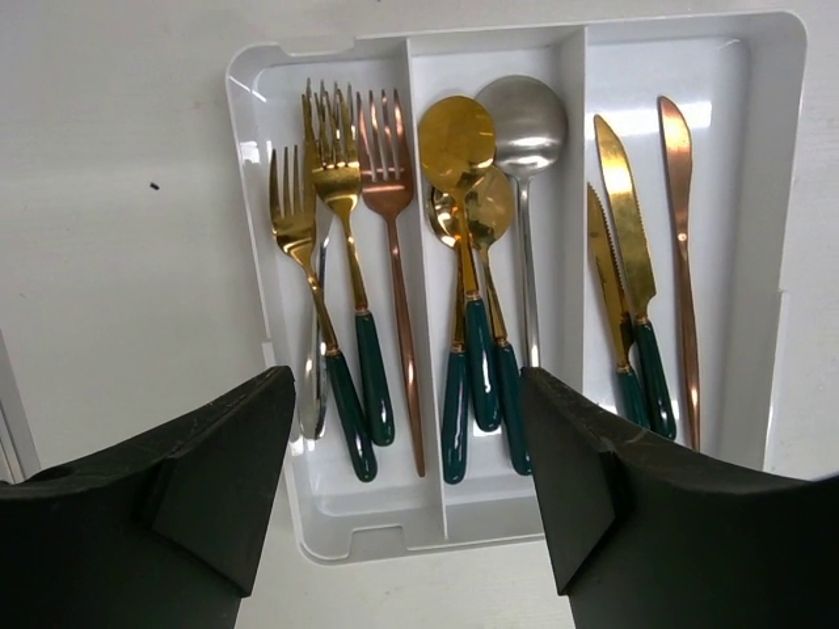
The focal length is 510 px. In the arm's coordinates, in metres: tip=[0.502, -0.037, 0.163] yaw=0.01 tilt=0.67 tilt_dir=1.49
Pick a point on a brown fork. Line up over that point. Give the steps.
Brown fork: pixel (383, 156)
Going straight down, the gripper lands at: (395, 299)
Gap right in the image ≈ -0.004 m
Gap up in the image ≈ 0.073 m
Image right, in the arm's axes = (cos(yaw), sin(yaw)) = (cos(0.01), sin(0.01)) = (1.000, 0.010)
Image up, in the arm's axes = (-sin(yaw), cos(yaw)) = (-0.010, 1.000)
Move = gap right × image right + gap up × image up = -0.004 × (1.000, 0.010) + 0.073 × (-0.010, 1.000) = (-0.005, 0.073) m
Goal = tip + move = (0.502, -0.037) + (-0.005, 0.073) = (0.497, 0.036) m
Distance to move = √((-0.005)² + 0.073²) = 0.073 m
Lined up before the move (within 0.02 m)? 0.073 ≥ 0.02, so no
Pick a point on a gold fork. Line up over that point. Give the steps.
Gold fork: pixel (336, 173)
Going straight down, the gripper lands at: (395, 299)
Gap right in the image ≈ -0.027 m
Gap up in the image ≈ 0.065 m
Image right, in the arm's axes = (cos(yaw), sin(yaw)) = (cos(0.01), sin(0.01)) = (1.000, 0.010)
Image up, in the arm's axes = (-sin(yaw), cos(yaw)) = (-0.010, 1.000)
Move = gap right × image right + gap up × image up = -0.027 × (1.000, 0.010) + 0.065 × (-0.010, 1.000) = (-0.028, 0.065) m
Goal = tip + move = (0.502, -0.037) + (-0.028, 0.065) = (0.474, 0.028) m
Distance to move = √((-0.028)² + 0.065²) = 0.071 m
Lined up before the move (within 0.02 m)? 0.071 ≥ 0.02, so no
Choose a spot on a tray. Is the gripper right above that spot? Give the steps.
Tray: pixel (732, 68)
Going straight down, the gripper lands at: (395, 299)
Gap right in the image ≈ 0.178 m
Gap up in the image ≈ 0.117 m
Image right, in the arm's axes = (cos(yaw), sin(yaw)) = (cos(0.01), sin(0.01)) = (1.000, 0.010)
Image up, in the arm's axes = (-sin(yaw), cos(yaw)) = (-0.010, 1.000)
Move = gap right × image right + gap up × image up = 0.178 × (1.000, 0.010) + 0.117 × (-0.010, 1.000) = (0.177, 0.119) m
Goal = tip + move = (0.502, -0.037) + (0.177, 0.119) = (0.679, 0.082) m
Distance to move = √(0.177² + 0.119²) = 0.213 m
Lined up (within 0.02 m)? 0.213 ≥ 0.02, so no
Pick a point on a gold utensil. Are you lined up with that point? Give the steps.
Gold utensil: pixel (674, 127)
Going straight down, the gripper lands at: (395, 299)
Gap right in the image ≈ 0.150 m
Gap up in the image ≈ 0.089 m
Image right, in the arm's axes = (cos(yaw), sin(yaw)) = (cos(0.01), sin(0.01)) = (1.000, 0.010)
Image up, in the arm's axes = (-sin(yaw), cos(yaw)) = (-0.010, 1.000)
Move = gap right × image right + gap up × image up = 0.150 × (1.000, 0.010) + 0.089 × (-0.010, 1.000) = (0.149, 0.090) m
Goal = tip + move = (0.502, -0.037) + (0.149, 0.090) = (0.651, 0.053) m
Distance to move = √(0.149² + 0.090²) = 0.174 m
Lined up (within 0.02 m)? 0.174 ≥ 0.02, so no
